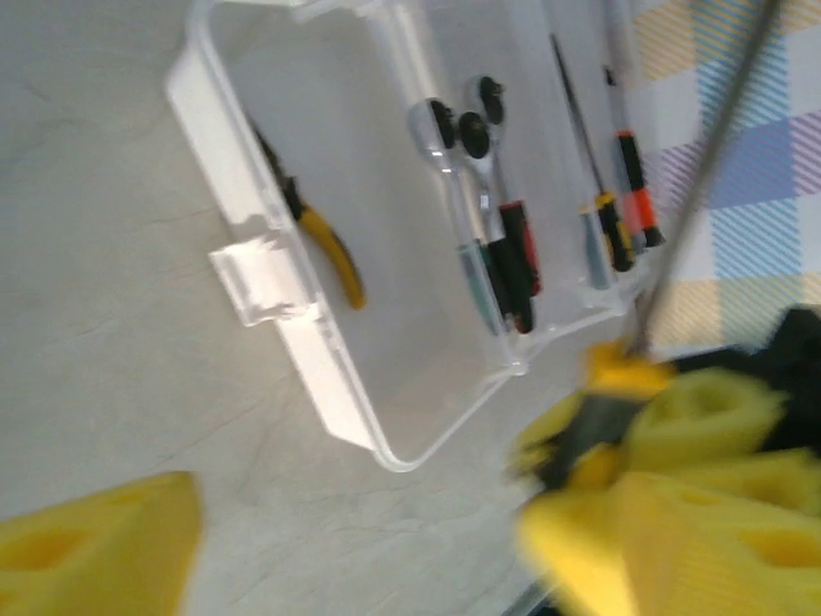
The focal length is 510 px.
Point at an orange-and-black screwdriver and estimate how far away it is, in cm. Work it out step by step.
Location: (639, 195)
Endpoints: (605, 74), (653, 245)
Apparent size = √((653 − 605)² + (245 − 74)²) = 178 px
Actual size ≈ 13.7 cm
Distance from the camera = focal length × actual size / apparent size = 510 × 13.7 / 178 = 39.3 cm
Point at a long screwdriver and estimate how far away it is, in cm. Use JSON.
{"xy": [622, 257], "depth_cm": 36.2}
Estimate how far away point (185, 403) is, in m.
0.280
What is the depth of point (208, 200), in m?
0.291
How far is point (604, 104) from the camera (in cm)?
36.8
